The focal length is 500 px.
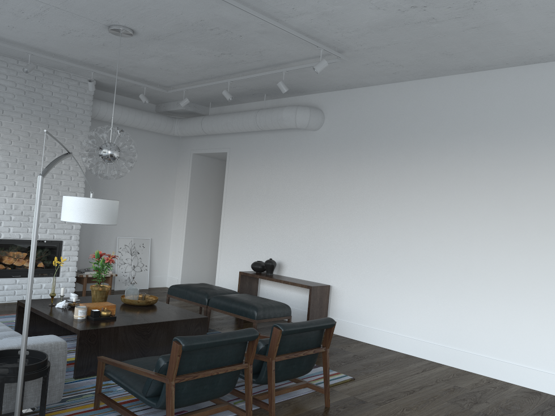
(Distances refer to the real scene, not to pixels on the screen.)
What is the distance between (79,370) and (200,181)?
5.37 m

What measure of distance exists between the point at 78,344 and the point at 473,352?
153 inches

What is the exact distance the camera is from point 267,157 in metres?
7.63

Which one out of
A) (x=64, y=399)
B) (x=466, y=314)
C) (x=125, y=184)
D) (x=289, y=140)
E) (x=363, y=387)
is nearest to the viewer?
(x=64, y=399)

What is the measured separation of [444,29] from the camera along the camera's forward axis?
4.41 m

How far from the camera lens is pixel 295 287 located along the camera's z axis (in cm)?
705

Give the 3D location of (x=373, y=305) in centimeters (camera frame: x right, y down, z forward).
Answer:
(118, 120, 616)

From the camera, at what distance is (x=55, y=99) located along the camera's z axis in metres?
6.97

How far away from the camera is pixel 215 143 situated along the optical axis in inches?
335

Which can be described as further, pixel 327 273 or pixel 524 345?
pixel 327 273

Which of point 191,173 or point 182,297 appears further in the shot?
point 191,173

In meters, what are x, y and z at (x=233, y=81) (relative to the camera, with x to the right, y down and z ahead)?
(-0.57, -1.64, 6.48)

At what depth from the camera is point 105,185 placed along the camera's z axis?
8.20m

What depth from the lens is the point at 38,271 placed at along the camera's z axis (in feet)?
22.7

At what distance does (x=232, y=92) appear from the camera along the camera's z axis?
7422mm

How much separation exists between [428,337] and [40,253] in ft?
17.1

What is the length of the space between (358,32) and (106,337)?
3.51 meters

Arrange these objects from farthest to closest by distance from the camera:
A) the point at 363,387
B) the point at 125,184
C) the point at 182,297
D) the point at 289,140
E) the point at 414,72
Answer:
1. the point at 125,184
2. the point at 289,140
3. the point at 182,297
4. the point at 414,72
5. the point at 363,387

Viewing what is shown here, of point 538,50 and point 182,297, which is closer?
point 538,50

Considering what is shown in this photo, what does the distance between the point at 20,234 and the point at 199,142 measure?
10.8 feet

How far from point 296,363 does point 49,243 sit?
4.69 meters

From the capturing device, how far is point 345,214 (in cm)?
655

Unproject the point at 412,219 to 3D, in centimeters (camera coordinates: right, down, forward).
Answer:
(159, 13, 589)
